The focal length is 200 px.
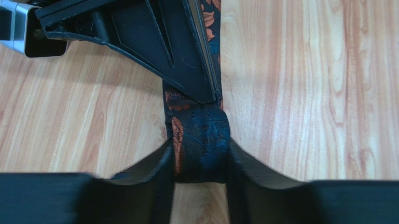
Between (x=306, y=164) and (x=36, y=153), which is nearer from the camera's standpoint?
(x=306, y=164)

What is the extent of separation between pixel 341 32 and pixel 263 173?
158mm

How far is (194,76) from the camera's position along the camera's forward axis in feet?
0.431

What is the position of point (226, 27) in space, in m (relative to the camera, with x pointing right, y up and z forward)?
(0.022, 0.078, 0.182)

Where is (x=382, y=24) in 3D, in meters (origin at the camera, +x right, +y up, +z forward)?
(0.149, 0.074, 0.166)

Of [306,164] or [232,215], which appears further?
[306,164]

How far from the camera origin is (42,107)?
0.603 feet

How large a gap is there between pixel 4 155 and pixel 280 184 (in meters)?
0.228

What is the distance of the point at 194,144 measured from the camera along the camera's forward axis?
0.382 ft

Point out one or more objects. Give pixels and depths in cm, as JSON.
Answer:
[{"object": "small roll", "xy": [201, 140], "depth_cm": 11.7}]

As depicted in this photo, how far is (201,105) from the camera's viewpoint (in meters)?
0.131

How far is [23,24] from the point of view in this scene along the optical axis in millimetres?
149

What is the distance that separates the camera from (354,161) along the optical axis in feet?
0.468

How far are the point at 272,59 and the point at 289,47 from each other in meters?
0.019

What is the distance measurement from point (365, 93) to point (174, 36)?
0.490ft

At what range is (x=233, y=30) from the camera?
18.1cm

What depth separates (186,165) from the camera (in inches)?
4.53

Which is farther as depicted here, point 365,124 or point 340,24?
point 340,24
